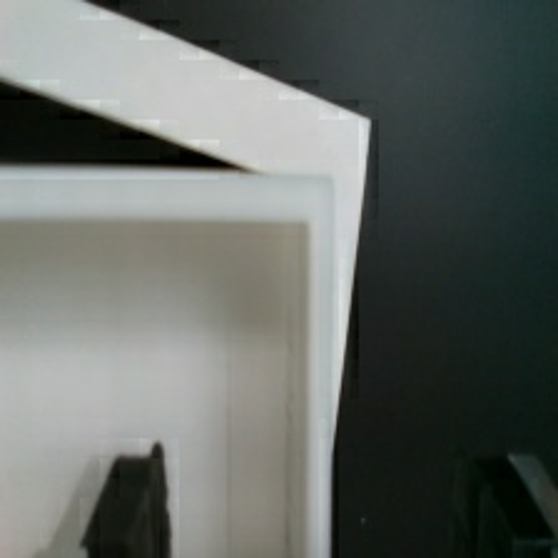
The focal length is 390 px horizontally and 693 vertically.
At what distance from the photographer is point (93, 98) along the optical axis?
139 millimetres

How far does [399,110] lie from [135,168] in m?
0.12

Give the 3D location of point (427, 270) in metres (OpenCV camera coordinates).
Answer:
(0.071, -0.001, 0.195)

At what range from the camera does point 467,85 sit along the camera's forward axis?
19.2 centimetres

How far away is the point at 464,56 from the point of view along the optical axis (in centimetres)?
19.1

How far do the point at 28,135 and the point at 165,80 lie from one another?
6.8 centimetres

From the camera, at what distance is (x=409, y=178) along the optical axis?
19.1 cm

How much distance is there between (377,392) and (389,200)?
5.4 cm

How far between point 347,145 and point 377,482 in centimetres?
10.0

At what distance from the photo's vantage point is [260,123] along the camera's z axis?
0.488 ft

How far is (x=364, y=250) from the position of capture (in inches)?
7.46

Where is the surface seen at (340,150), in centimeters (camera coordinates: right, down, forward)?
(2.2, -2.7, 15.5)

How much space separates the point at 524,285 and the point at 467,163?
1.93 inches

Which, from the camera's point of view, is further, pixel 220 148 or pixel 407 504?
pixel 407 504

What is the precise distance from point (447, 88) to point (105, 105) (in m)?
0.15

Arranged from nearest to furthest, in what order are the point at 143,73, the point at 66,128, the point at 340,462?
the point at 143,73 < the point at 66,128 < the point at 340,462

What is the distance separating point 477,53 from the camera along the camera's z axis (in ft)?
0.63

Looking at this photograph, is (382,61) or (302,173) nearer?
(302,173)

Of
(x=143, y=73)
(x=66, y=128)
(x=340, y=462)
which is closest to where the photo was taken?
(x=143, y=73)

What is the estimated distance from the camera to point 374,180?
18.8 centimetres

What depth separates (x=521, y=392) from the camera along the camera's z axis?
20.8cm

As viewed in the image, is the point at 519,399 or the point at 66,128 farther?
the point at 519,399

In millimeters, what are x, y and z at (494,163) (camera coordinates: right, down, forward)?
(105, -31, 197)
